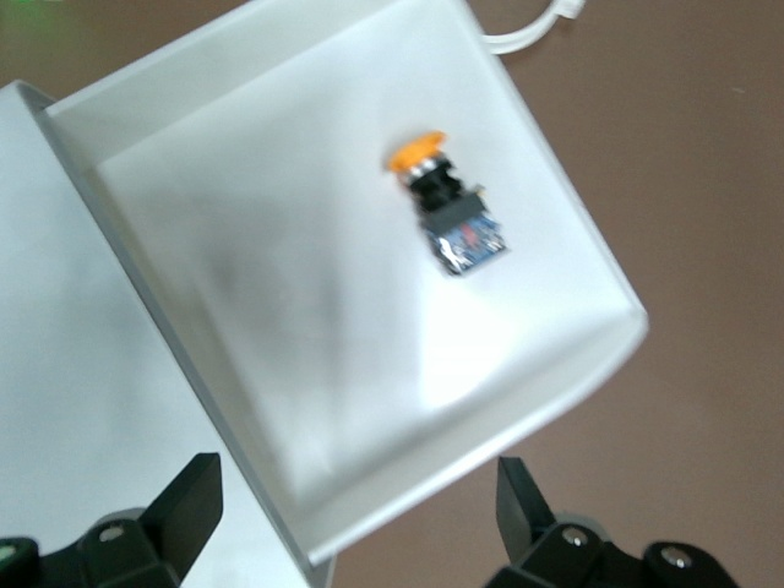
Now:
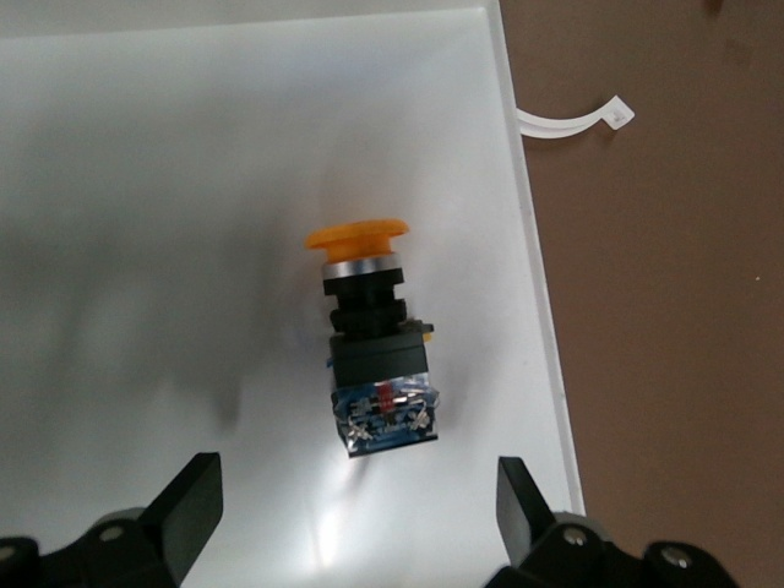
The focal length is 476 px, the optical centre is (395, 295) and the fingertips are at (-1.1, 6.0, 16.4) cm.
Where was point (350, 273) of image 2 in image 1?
[422, 174]
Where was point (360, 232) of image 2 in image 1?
[418, 148]
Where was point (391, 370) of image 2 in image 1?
[466, 219]
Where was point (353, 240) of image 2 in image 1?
[416, 155]
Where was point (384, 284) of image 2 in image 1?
[443, 172]
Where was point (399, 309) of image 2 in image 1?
[457, 183]
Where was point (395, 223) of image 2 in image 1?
[436, 136]
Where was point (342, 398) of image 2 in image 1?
[443, 243]
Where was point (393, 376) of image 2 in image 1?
[469, 222]
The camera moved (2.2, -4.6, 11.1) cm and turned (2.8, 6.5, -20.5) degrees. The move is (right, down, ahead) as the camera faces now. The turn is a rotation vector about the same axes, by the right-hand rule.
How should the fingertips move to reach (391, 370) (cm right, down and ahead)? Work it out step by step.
Match in image 1: (466, 219)
Lens distortion: small
With the camera's turn undone = (466, 219) rotated by (-2.8, -6.5, 20.5) degrees = (430, 263)
Disparity in y = 263 − 370 = -107 px
Pixels from centre = 263 − 295 = -32 px
Depth = (focal length × move down − pixels from centre × move ahead) ÷ disparity = (476 × (-4.6) − (-32) × 11.1) ÷ (-107) = (-2189.6 − (-355.2)) ÷ (-107) = -1834.4 ÷ (-107) = 17.1 cm
Right of the camera = (x − centre x) × depth ÷ focal length = (391 − 395) × 17.1 ÷ 476 = -0.1 cm
Down from the camera = (y − centre y) × depth ÷ focal length = (370 − 295) × 17.1 ÷ 476 = 2.7 cm
Offset = (right, down, depth) − fingertips = (-0.1, 2.7, 17.1) − (-1.1, 6.0, 16.4) = (1.0, -3.3, 0.7) cm
If I closed now, would that point be between the fingertips? no
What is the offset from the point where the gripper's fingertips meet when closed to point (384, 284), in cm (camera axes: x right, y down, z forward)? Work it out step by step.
Match in image 1: (443, 172)
Lens distortion: small
With the camera's turn undone = (443, 172) rotated by (-2.8, -6.5, 20.5) degrees = (425, 212)
Disparity in y = 212 − 284 = -72 px
Pixels from centre = 212 − 295 = -83 px
Depth = (focal length × move down − pixels from centre × move ahead) ÷ disparity = (476 × (-4.6) − (-83) × 11.1) ÷ (-72) = (-2189.6 − (-921.3)) ÷ (-72) = -1268.3 ÷ (-72) = 17.6 cm
Right of the camera = (x − centre x) × depth ÷ focal length = (384 − 395) × 17.6 ÷ 476 = -0.4 cm
Down from the camera = (y − centre y) × depth ÷ focal length = (284 − 295) × 17.6 ÷ 476 = -0.4 cm
Offset = (right, down, depth) − fingertips = (-0.4, -0.4, 17.6) − (-1.1, 6.0, 16.4) = (0.7, -6.4, 1.2) cm
If I closed now, would that point be between the fingertips? no
